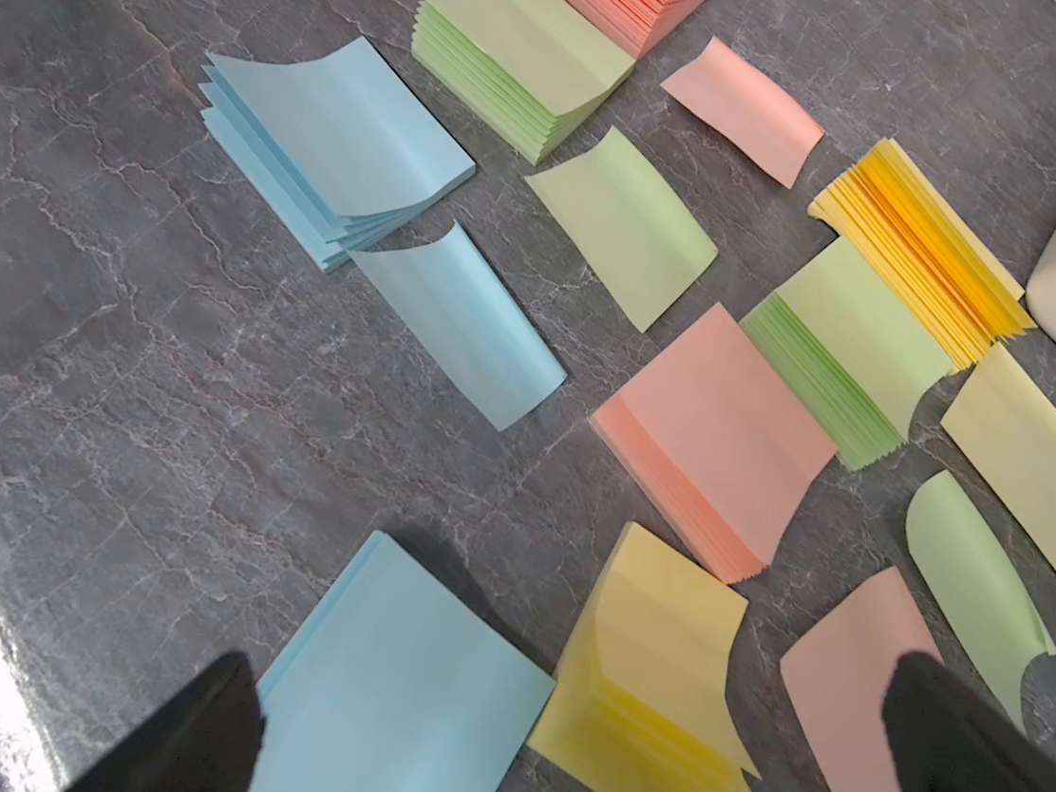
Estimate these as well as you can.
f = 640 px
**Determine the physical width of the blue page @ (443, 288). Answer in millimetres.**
From the image, the width of the blue page @ (443, 288) is estimated at 41 millimeters.

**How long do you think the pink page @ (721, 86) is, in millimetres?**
In real life, the pink page @ (721, 86) is about 79 millimeters long.

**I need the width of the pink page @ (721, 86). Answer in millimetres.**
Width-wise, the pink page @ (721, 86) comes in at 40 millimeters.

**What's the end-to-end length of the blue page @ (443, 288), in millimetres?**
The object referred to as the blue page @ (443, 288) is roughly 81 millimeters long.

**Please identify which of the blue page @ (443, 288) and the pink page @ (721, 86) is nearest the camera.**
From the camera's viewpoint, the closer of the blue page @ (443, 288) and the pink page @ (721, 86) is the blue page.

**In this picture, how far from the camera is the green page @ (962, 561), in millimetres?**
The depth of the green page @ (962, 561) is 277 millimeters.

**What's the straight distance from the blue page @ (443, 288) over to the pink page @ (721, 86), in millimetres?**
The 3D distance between the blue page @ (443, 288) and the pink page @ (721, 86) comes to 188 millimeters.

